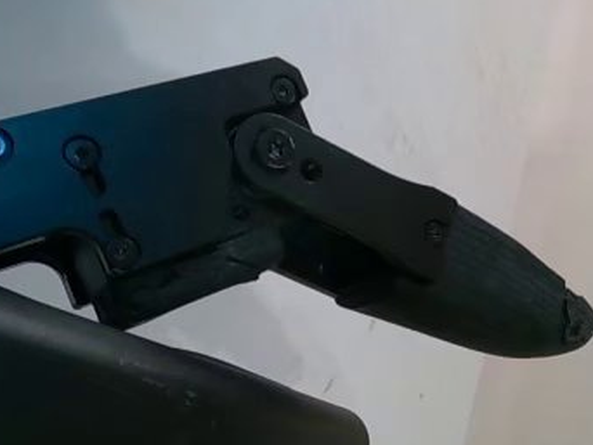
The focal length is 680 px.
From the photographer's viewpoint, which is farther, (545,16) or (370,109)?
(545,16)

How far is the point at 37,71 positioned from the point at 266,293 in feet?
0.468

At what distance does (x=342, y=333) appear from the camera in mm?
368

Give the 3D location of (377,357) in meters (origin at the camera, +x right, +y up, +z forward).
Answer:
(0.047, -0.079, 0.397)

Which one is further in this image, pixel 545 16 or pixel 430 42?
pixel 545 16

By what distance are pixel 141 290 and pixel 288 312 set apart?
25.5cm

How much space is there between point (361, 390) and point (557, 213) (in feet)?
2.001

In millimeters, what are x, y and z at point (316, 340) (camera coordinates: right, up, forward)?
(10, -61, 350)

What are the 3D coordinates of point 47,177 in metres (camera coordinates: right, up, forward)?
(-0.027, 0.005, 0.075)

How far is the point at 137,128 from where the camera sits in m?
0.081

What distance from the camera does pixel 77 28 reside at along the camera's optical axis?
0.240m

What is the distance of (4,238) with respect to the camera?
0.237ft

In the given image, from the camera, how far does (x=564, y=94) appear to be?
0.963 m

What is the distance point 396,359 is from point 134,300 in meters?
0.350

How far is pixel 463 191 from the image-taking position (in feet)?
1.657

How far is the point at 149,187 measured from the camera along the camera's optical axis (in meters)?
0.081

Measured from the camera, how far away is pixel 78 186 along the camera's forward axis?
7.7 cm

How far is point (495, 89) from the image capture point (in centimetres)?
54.9

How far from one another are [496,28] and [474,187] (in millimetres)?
137

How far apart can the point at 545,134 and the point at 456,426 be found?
0.590 metres
